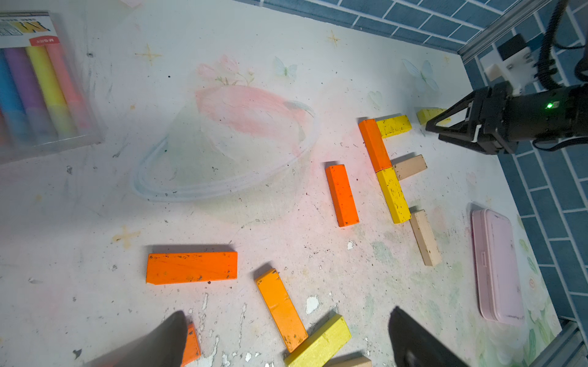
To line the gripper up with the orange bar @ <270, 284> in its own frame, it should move 21 millimeters to the left and 114 millimeters down.
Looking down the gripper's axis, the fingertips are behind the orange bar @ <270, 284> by 113 millimeters.
